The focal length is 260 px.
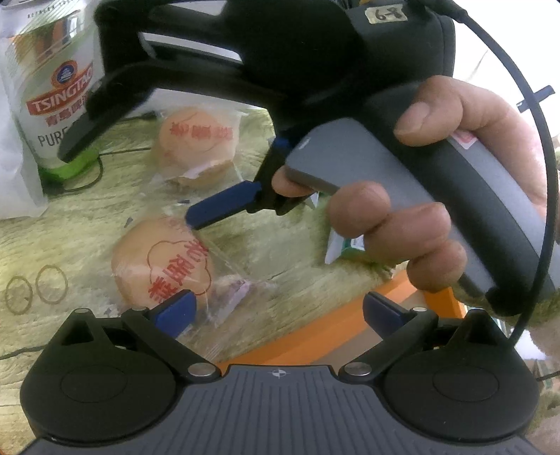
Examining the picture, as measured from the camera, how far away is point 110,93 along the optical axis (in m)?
0.07

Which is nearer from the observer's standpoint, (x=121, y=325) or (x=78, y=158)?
(x=121, y=325)

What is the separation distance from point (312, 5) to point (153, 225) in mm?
172

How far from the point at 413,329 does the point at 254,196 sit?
0.14m

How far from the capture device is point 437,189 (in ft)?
0.28

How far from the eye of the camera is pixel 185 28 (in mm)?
62

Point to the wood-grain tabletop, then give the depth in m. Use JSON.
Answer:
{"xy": [286, 280], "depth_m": 0.247}

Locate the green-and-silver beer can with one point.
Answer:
(50, 104)

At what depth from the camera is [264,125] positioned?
304 millimetres

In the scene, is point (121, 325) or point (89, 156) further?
point (89, 156)

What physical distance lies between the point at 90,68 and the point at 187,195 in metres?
0.14

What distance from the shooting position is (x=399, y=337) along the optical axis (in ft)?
0.24

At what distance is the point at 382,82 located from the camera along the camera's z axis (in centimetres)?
9.0

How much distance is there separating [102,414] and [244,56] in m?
0.11

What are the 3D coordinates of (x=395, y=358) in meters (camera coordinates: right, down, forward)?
(0.033, 0.037, 0.064)

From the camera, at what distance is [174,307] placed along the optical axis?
10.7cm

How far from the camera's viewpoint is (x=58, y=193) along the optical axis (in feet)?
0.56

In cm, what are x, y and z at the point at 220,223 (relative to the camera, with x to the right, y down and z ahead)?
(-5.4, -0.3, 23.7)

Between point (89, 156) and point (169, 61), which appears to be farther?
point (89, 156)
